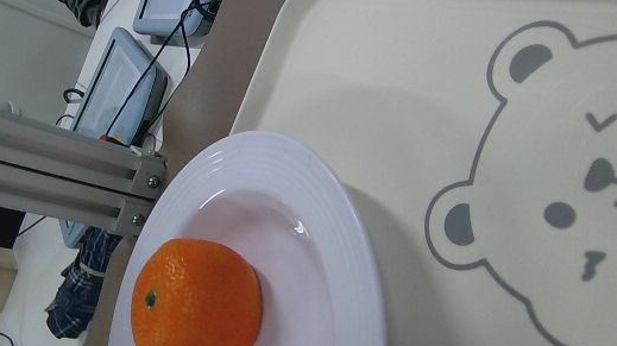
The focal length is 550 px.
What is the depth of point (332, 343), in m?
0.222
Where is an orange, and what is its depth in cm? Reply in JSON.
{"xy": [196, 296], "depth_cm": 23.8}
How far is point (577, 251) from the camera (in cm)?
18.4
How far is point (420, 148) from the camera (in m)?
0.248
